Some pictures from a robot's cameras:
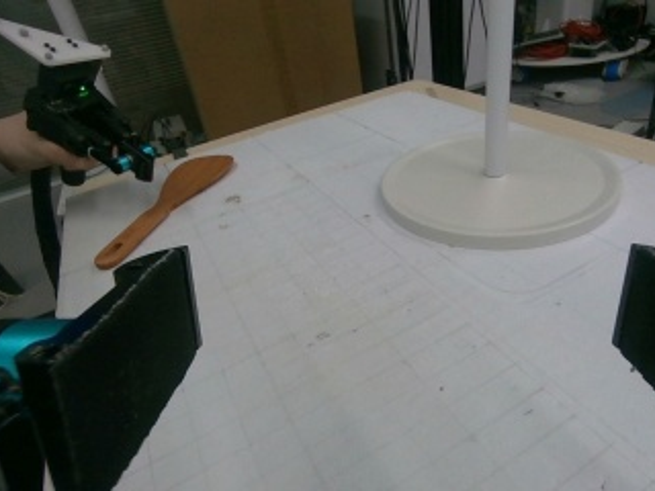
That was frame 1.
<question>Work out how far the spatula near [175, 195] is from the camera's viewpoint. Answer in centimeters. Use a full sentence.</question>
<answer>Seen from the camera, the spatula near [175, 195] lies at a depth of 50 cm.</answer>
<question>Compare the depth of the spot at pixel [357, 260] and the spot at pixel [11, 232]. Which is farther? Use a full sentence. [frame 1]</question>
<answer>Between the spot at pixel [357, 260] and the spot at pixel [11, 232], the object deeper in the scene is the spot at pixel [11, 232].</answer>
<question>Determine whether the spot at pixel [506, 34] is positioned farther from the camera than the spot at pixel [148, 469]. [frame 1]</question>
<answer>Yes.</answer>
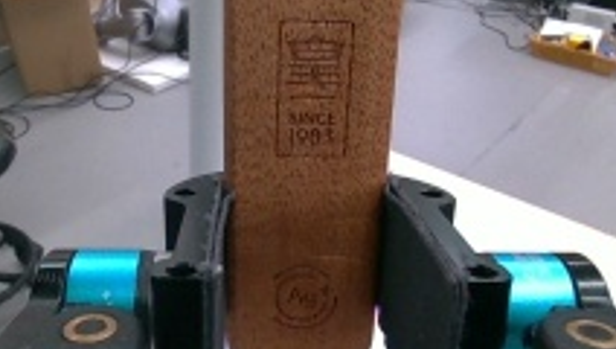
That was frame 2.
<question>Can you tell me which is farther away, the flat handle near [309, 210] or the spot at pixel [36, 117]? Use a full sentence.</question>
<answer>Between the flat handle near [309, 210] and the spot at pixel [36, 117], the one lying at greater depth is the spot at pixel [36, 117].</answer>
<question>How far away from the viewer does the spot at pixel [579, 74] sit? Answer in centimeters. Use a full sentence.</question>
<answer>The spot at pixel [579, 74] is at a depth of 287 cm.</answer>
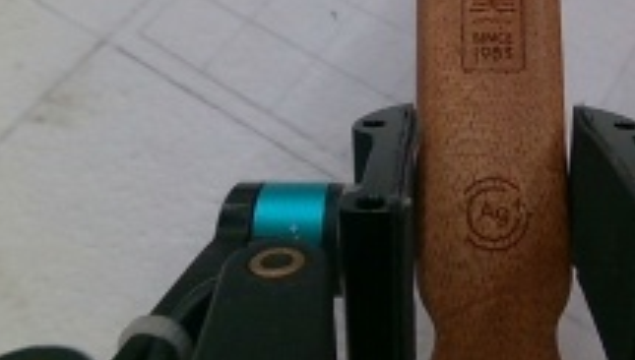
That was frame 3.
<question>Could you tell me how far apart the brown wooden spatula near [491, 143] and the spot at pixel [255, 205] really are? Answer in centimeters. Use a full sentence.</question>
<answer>The vector from the brown wooden spatula near [491, 143] to the spot at pixel [255, 205] has a length of 3 cm.</answer>
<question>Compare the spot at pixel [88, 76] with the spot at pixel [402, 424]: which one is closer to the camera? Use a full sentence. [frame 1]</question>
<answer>The spot at pixel [88, 76] and the spot at pixel [402, 424] differ in depth, and the closer of them is the spot at pixel [402, 424].</answer>
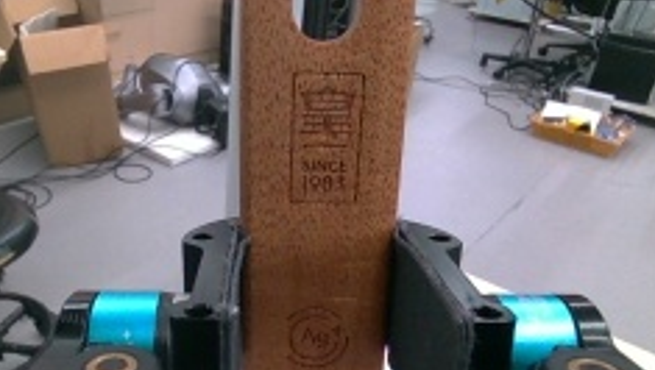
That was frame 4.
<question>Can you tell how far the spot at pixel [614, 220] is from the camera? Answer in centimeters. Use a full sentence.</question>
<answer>The spot at pixel [614, 220] has a depth from the camera of 235 cm.</answer>
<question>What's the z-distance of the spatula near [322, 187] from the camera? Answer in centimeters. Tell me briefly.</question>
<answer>The spatula near [322, 187] sits 10 cm from the camera.</answer>
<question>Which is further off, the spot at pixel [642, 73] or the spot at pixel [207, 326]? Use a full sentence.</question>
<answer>As for the spot at pixel [642, 73] and the spot at pixel [207, 326], the farther away is the spot at pixel [642, 73].</answer>
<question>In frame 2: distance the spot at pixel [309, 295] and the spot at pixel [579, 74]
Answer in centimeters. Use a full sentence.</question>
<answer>The vector from the spot at pixel [309, 295] to the spot at pixel [579, 74] has a length of 304 cm.</answer>
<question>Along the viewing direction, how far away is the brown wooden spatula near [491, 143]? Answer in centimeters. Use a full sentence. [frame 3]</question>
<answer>The brown wooden spatula near [491, 143] sits 9 cm from the camera.</answer>
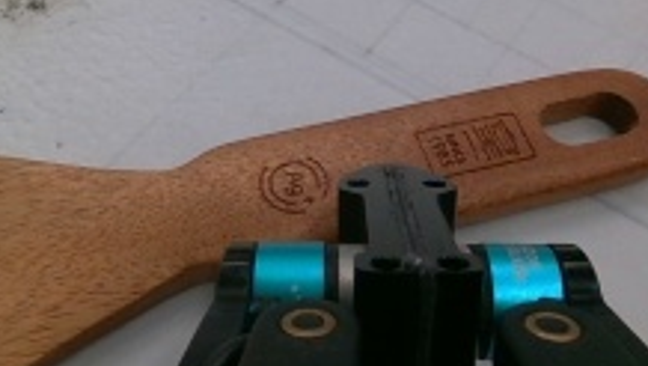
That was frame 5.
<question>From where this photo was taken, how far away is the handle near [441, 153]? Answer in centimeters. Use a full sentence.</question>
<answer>The handle near [441, 153] appears at a camera distance of 11 cm.</answer>
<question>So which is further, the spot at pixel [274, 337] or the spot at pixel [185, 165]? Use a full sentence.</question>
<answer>Comparing the spot at pixel [274, 337] with the spot at pixel [185, 165], the object at greater depth is the spot at pixel [185, 165].</answer>
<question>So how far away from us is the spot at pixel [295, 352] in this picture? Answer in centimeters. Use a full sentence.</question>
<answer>The camera is separated from the spot at pixel [295, 352] by 6 cm.</answer>
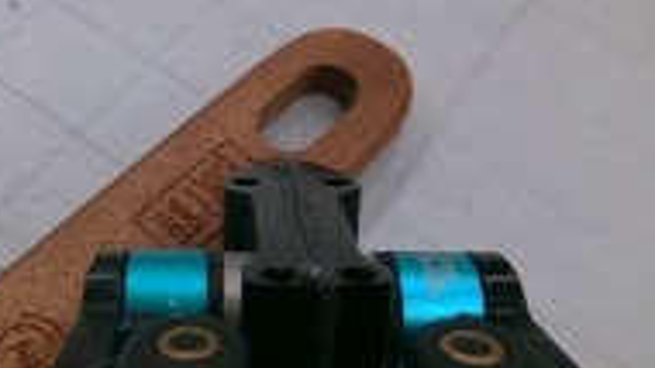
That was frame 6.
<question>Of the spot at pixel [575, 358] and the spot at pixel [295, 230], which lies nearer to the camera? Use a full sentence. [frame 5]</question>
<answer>In the depth comparison of the spot at pixel [575, 358] and the spot at pixel [295, 230], the closer one is the spot at pixel [575, 358].</answer>
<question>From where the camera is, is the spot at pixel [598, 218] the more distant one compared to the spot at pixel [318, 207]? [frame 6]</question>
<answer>Yes.</answer>
